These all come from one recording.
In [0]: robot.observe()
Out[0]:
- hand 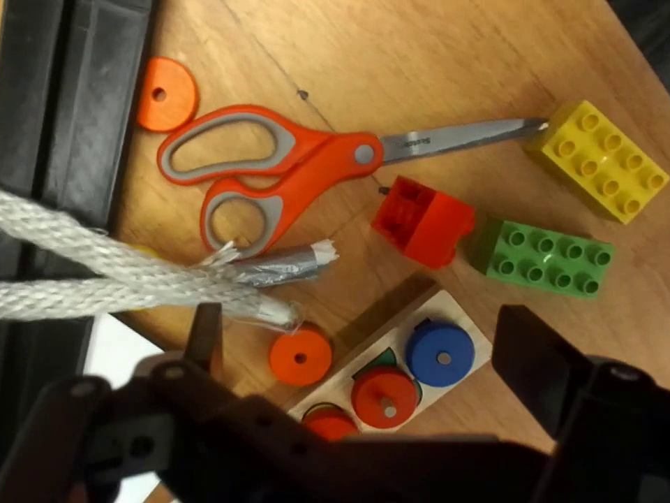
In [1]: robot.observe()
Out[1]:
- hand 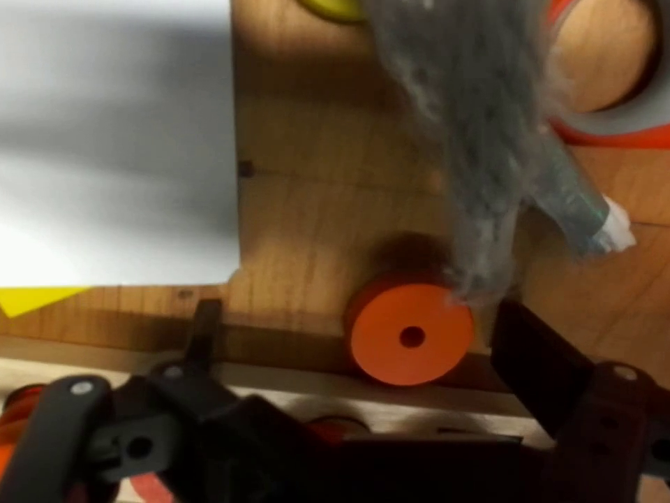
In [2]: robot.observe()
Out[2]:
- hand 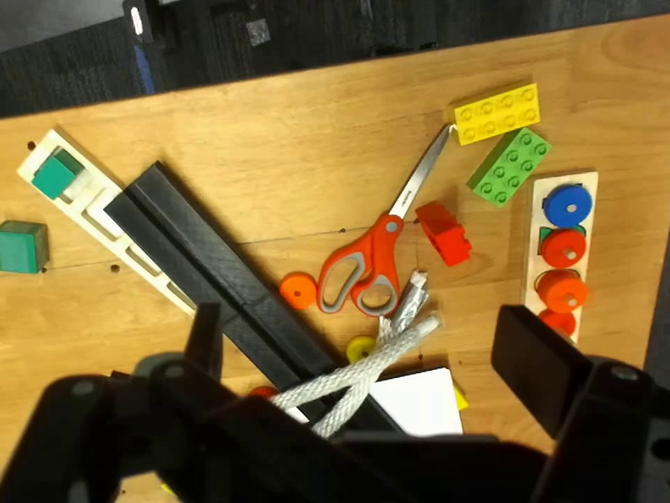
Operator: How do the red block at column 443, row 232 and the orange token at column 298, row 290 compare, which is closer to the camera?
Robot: The red block is in front.
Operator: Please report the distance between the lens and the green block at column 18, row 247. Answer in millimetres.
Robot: Roughly 457 mm.
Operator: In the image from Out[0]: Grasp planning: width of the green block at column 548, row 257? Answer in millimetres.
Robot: It measures about 31 mm.
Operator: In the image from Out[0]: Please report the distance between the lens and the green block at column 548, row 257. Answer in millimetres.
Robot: The depth is 270 mm.
